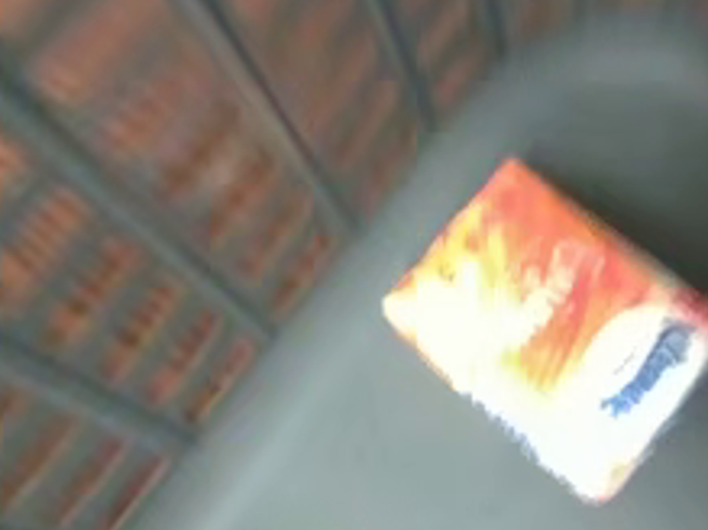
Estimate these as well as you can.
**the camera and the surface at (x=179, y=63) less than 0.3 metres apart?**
yep

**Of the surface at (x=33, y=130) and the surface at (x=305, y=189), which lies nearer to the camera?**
Pretty sure it's the surface at (x=33, y=130).

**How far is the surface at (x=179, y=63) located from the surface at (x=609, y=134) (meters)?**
Best guess: 0.150 metres.

